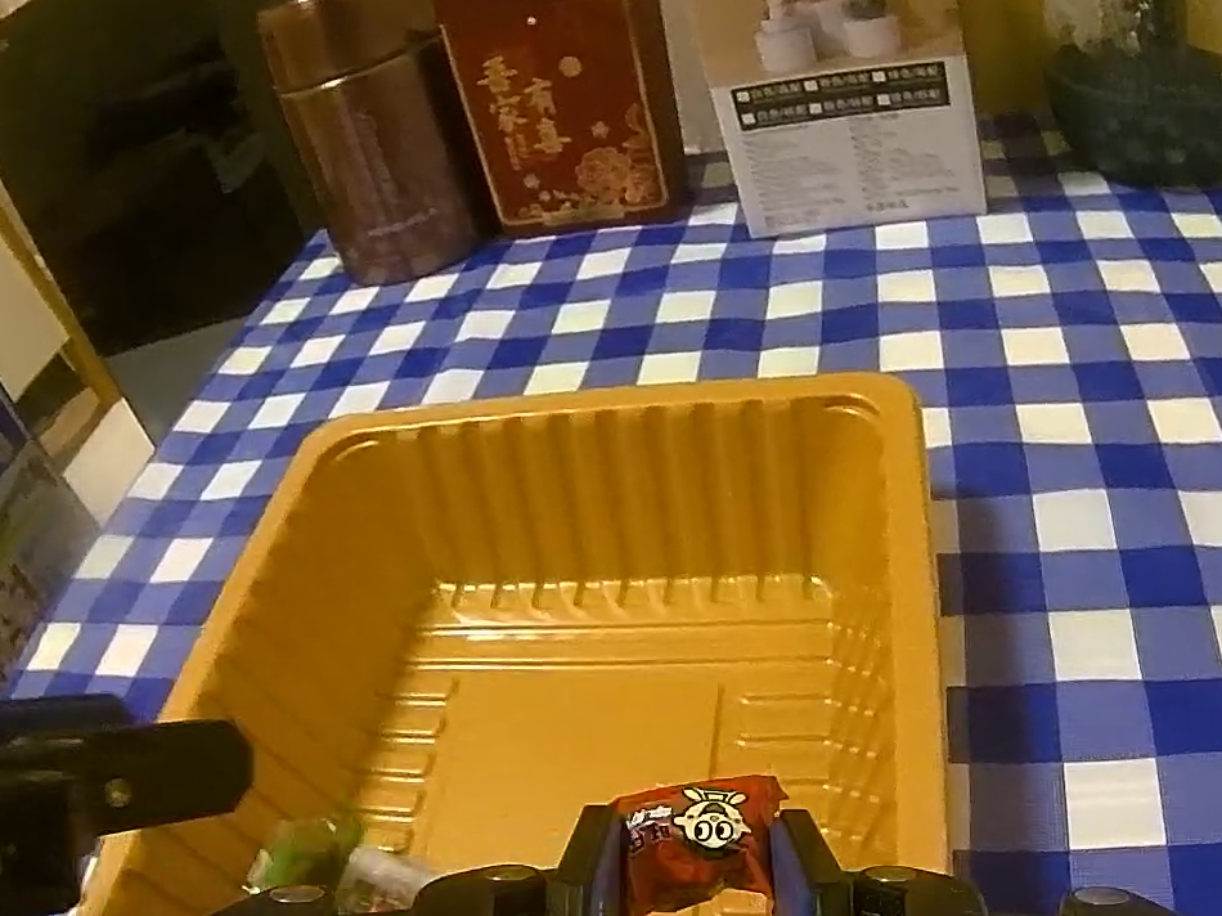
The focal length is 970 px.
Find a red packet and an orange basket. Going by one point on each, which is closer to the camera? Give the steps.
Red packet: at (693, 840), depth ≈ 13.9 cm
Orange basket: at (486, 620), depth ≈ 34.1 cm
Comparison: 13.9 < 34.1
Closer to the camera: red packet
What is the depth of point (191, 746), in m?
0.164
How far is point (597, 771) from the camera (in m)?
0.290
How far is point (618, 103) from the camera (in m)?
0.480
